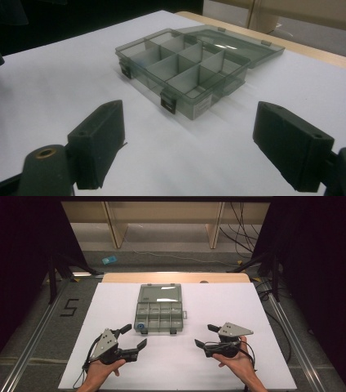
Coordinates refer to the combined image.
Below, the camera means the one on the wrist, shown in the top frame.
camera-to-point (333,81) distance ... 28.9 centimeters
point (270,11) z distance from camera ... 139.2 centimeters
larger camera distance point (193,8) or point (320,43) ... Point (320,43)
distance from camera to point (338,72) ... 30.8 centimeters
